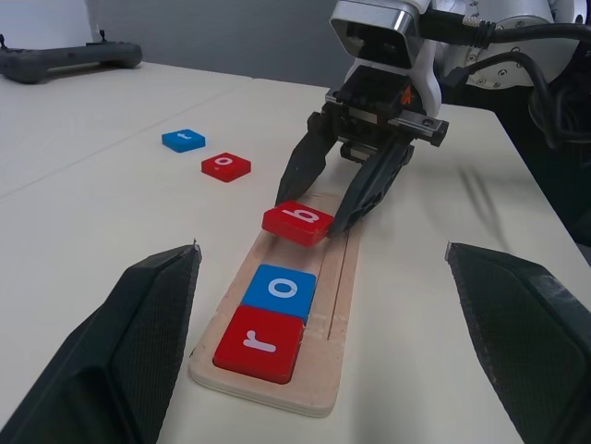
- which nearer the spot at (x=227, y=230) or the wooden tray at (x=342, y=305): the wooden tray at (x=342, y=305)
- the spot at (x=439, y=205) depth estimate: 28.8 cm
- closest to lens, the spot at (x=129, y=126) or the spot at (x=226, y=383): the spot at (x=226, y=383)
